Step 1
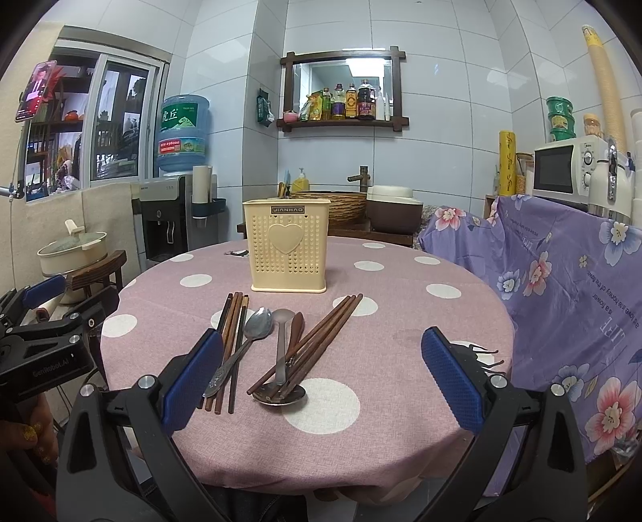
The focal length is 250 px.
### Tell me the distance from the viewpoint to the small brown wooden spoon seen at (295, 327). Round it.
around 30 cm

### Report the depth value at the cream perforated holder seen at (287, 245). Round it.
around 40 cm

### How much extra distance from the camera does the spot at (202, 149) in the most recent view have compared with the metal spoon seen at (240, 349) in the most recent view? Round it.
around 77 cm

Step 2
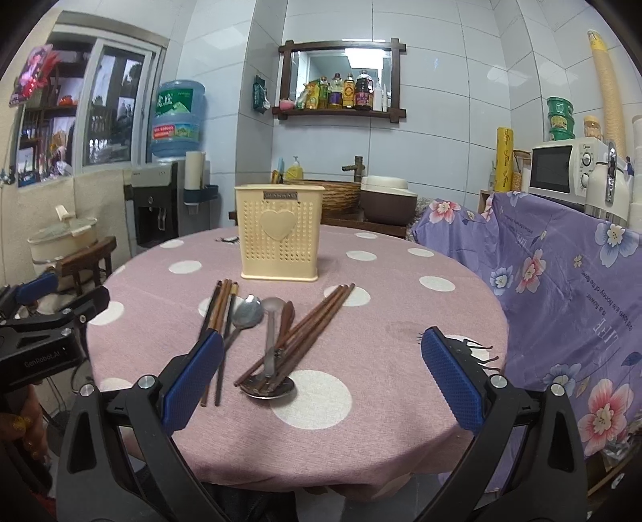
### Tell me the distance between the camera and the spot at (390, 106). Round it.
around 115 cm

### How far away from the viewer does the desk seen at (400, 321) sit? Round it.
around 31 cm

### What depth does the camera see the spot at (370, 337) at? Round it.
around 28 cm

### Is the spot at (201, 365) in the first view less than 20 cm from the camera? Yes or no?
yes

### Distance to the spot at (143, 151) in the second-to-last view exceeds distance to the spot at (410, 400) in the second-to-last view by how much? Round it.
around 78 cm

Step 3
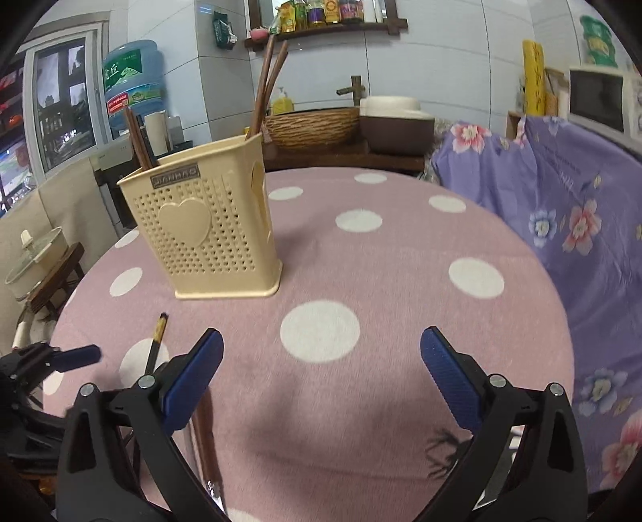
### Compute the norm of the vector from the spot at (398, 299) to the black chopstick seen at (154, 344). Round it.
around 26 cm

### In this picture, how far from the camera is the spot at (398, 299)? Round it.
around 23 cm

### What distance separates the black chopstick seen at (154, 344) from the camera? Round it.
around 20 cm

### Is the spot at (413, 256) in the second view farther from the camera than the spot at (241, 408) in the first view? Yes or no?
yes

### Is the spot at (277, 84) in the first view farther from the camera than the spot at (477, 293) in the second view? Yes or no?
yes

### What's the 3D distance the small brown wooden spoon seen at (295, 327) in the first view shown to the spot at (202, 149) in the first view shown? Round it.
around 111 cm

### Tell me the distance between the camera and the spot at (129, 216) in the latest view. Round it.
around 87 cm

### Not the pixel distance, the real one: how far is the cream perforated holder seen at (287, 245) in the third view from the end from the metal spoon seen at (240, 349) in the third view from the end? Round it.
around 19 cm

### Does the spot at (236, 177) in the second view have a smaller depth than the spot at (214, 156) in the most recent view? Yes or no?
no

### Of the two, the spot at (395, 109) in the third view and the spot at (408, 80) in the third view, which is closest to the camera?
the spot at (395, 109) in the third view

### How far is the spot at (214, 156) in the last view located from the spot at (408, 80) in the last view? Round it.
around 112 cm

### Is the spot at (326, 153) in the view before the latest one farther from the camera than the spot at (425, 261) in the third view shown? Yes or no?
yes

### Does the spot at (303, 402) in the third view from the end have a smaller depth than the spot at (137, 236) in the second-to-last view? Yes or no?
yes

